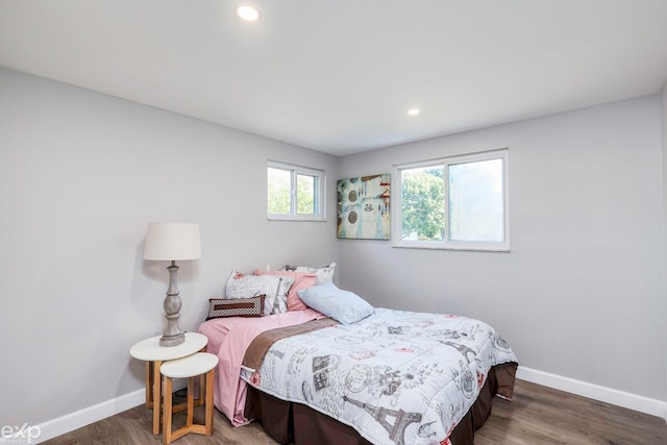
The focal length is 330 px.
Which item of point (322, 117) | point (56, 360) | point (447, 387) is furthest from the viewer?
point (322, 117)

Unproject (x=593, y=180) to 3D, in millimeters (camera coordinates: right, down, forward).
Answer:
(2197, -352, 2783)

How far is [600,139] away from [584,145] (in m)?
0.12

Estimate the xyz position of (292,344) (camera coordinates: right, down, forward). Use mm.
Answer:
(-289, 856, 2312)

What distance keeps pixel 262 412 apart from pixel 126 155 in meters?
2.23

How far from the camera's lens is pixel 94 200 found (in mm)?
2473

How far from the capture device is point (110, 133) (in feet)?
8.43

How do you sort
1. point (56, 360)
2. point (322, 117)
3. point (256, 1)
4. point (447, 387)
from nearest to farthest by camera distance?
1. point (256, 1)
2. point (447, 387)
3. point (56, 360)
4. point (322, 117)

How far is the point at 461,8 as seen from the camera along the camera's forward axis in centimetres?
157

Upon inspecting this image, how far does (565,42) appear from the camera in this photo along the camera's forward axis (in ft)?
6.06

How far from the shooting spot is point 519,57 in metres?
2.01

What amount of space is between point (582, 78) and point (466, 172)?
1384mm

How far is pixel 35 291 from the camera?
2217 mm

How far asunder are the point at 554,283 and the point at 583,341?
509 mm

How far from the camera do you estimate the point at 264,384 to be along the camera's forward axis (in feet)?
7.48

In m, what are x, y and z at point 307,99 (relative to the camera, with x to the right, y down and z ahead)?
(-0.21, -0.99, 2.65)

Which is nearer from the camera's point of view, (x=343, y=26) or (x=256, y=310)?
(x=343, y=26)

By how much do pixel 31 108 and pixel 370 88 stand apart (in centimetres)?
233

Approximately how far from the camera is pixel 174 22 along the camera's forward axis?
1.66 metres

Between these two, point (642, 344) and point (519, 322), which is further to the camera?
point (519, 322)

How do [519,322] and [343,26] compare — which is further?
[519,322]

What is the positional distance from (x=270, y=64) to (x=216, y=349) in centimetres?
220

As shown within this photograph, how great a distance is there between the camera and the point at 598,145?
277 centimetres
